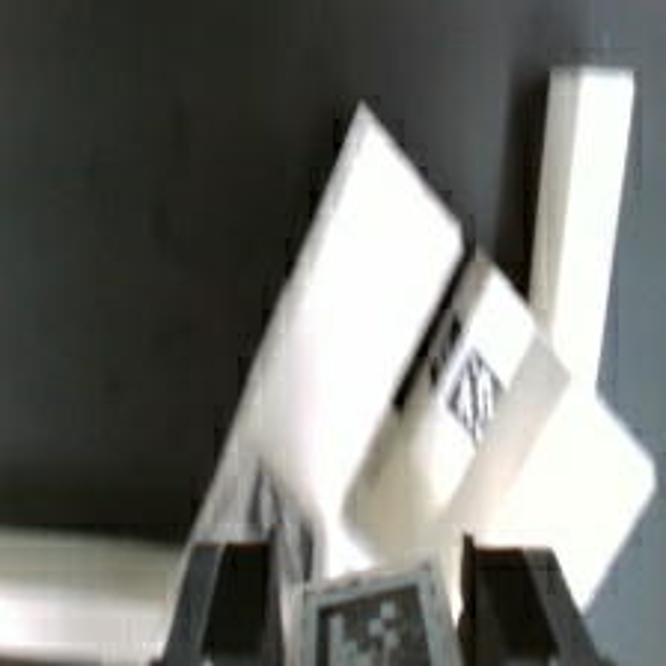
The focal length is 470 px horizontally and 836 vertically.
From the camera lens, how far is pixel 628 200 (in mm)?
216

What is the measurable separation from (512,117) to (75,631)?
0.798 ft

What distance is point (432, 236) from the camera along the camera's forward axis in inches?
4.70

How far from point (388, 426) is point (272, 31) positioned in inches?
4.56

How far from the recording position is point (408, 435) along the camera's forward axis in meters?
0.211

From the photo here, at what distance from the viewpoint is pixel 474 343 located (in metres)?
0.194

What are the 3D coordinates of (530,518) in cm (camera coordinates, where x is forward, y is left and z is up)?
(13.2, -5.4, -3.0)

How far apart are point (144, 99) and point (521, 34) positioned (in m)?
0.168

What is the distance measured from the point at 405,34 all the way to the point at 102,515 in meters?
0.203

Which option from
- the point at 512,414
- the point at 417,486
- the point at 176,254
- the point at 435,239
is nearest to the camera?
the point at 435,239

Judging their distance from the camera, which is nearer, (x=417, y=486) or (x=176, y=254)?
(x=417, y=486)

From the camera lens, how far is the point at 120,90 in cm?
21.3

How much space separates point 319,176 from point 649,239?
15.4 centimetres

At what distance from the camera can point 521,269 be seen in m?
0.222

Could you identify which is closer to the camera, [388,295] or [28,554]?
[388,295]

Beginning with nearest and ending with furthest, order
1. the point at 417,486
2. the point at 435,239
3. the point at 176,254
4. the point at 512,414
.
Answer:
the point at 435,239 → the point at 512,414 → the point at 417,486 → the point at 176,254

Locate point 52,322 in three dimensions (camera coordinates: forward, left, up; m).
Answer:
(0.230, 0.140, 0.001)

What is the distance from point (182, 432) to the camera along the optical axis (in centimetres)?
23.9

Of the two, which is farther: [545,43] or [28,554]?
[28,554]

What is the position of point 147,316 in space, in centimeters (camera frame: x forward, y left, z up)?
(22.9, 9.3, 0.3)

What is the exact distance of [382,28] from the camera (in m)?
0.206

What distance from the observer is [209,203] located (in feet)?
0.722
